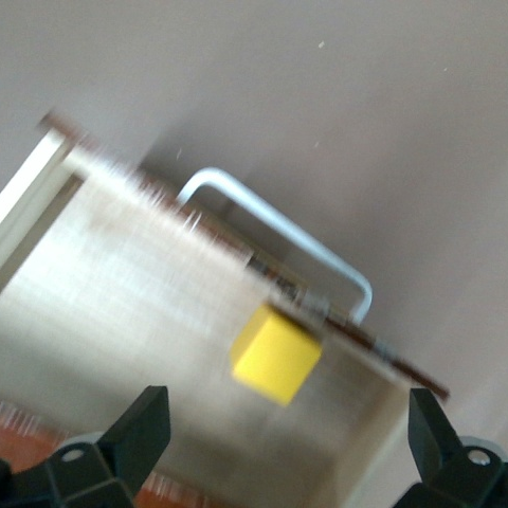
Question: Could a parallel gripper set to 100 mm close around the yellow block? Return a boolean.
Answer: True

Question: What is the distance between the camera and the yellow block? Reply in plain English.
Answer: The yellow block sits 296 mm from the camera.

